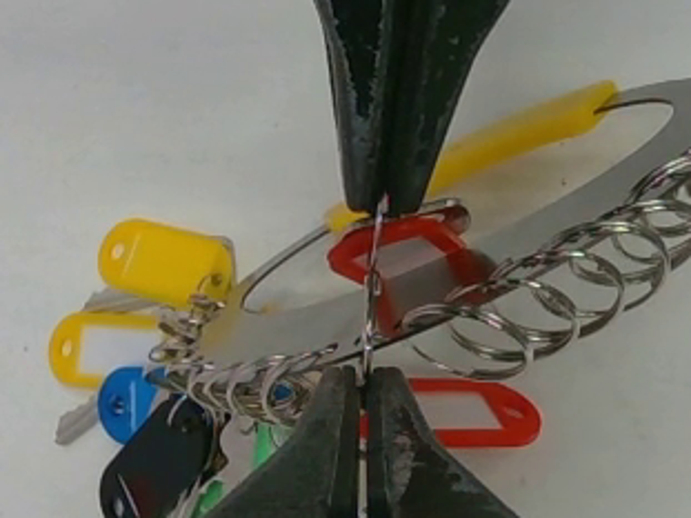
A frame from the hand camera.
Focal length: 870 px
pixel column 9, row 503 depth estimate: 25.8 cm
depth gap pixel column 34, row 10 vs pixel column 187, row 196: 4.3 cm
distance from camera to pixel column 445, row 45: 10.4 cm
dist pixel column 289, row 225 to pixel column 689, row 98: 10.8 cm
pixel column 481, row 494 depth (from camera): 9.1 cm
